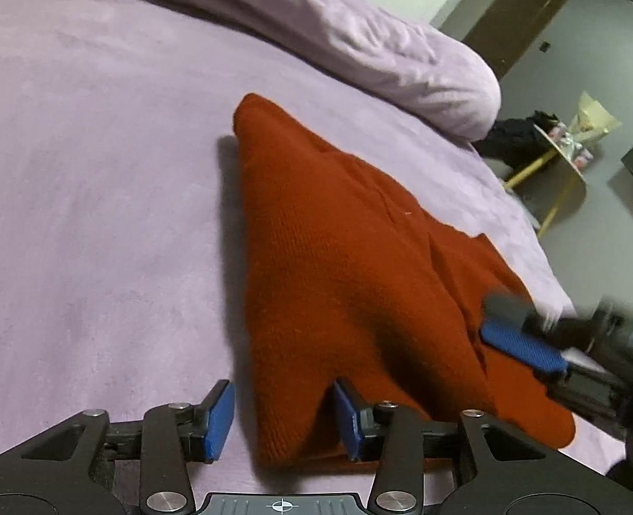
nearest to cam (the surface at x=43, y=294|the surface at x=38, y=34) = surface at x=43, y=294
pixel of the red garment = x=363, y=284
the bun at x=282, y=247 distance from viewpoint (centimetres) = Can't see any bun
closer: the surface at x=488, y=27 or the surface at x=340, y=288 = surface at x=340, y=288
